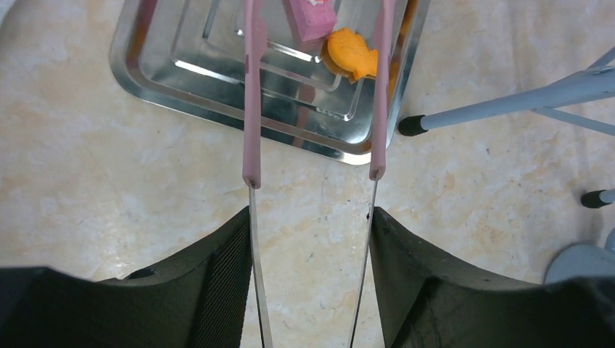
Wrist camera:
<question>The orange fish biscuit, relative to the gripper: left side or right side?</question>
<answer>Right.</answer>
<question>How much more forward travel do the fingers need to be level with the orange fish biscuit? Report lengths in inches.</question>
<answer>7.4 inches.</answer>
